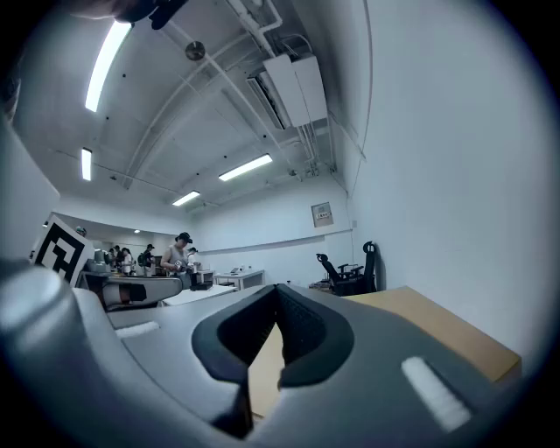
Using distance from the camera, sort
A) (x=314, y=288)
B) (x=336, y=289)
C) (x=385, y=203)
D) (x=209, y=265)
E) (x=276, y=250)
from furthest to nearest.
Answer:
1. (x=209, y=265)
2. (x=276, y=250)
3. (x=314, y=288)
4. (x=336, y=289)
5. (x=385, y=203)

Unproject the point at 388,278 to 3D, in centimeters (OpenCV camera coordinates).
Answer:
(125.3, 66.8, 116.0)

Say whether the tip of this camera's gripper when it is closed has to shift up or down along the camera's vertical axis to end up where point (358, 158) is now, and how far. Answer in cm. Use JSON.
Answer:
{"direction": "up", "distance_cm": 84.8}

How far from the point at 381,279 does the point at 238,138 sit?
3352 mm

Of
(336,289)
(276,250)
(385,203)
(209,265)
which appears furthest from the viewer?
(209,265)

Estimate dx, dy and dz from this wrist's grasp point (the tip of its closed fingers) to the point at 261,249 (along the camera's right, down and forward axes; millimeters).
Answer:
(-444, 824, 3647)

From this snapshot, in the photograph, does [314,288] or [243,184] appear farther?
[243,184]

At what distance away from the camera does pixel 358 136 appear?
1.21 m

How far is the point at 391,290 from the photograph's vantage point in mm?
768

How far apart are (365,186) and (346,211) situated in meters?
1.44

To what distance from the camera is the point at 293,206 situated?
3.48 meters

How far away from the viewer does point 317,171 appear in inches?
124.66

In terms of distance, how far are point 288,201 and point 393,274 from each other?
9.445 feet

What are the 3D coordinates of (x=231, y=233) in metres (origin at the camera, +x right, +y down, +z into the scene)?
(-1.499, 0.454, 4.241)

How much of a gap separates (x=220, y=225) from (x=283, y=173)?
9.214 ft

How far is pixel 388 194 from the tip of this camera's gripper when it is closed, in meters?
1.33

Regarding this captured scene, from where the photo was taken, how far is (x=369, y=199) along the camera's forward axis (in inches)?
58.14

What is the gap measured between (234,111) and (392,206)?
2542 millimetres

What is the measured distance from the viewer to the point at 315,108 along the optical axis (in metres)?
1.36

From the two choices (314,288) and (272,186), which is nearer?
(314,288)

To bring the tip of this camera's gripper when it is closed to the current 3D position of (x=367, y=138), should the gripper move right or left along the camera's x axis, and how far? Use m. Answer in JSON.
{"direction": "right", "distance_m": 0.889}

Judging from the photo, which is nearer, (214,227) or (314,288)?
(314,288)

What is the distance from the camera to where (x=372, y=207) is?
4.742ft

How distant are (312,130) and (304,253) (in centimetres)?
269.5

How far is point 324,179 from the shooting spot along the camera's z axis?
324.6 centimetres

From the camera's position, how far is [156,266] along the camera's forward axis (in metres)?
3.63

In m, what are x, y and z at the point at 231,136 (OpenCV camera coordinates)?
(-0.893, -1.630, 2.297)
